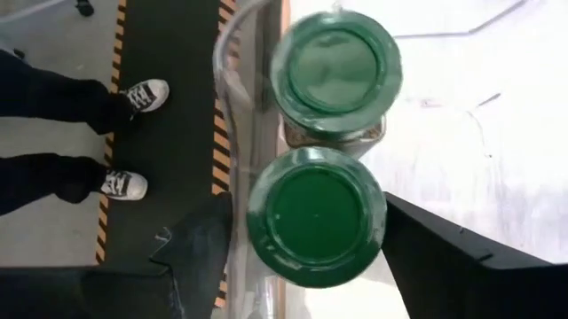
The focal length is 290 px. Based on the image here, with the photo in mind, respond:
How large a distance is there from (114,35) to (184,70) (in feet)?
1.21

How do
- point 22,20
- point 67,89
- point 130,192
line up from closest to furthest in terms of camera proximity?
point 67,89 → point 130,192 → point 22,20

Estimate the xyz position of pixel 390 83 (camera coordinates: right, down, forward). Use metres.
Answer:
(0.032, -0.022, 0.085)

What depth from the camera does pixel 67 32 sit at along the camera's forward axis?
4.035ft

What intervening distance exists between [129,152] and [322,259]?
119.7 cm

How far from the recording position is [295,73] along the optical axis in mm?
90

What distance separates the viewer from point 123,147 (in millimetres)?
1125

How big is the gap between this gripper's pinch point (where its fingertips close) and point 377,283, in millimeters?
120

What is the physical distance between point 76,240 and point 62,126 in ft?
1.53

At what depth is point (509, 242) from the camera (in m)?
0.19

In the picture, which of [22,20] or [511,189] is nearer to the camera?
[511,189]

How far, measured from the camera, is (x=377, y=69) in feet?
0.28

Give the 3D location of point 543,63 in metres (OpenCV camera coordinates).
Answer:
(0.183, -0.067, 0.201)

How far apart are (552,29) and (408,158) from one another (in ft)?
0.45

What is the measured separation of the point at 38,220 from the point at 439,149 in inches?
58.42

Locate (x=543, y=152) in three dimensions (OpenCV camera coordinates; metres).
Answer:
(0.176, -0.005, 0.194)

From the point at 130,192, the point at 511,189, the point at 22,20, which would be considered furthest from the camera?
the point at 22,20

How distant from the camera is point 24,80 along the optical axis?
759mm

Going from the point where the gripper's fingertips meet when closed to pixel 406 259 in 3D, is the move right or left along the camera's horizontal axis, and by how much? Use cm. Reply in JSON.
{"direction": "right", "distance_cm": 2.7}

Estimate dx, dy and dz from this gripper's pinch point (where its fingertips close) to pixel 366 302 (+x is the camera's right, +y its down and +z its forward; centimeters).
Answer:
(4.6, 7.7, 8.4)

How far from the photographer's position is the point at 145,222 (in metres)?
1.08

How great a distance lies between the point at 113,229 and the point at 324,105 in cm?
122.5

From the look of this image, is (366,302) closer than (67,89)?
Yes

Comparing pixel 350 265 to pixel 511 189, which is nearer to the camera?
pixel 350 265

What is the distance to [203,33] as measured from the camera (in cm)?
113.7

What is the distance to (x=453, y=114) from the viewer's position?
0.668 feet

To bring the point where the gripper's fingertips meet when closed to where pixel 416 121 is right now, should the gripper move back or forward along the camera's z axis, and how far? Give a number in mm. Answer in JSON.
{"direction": "forward", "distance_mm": 96}
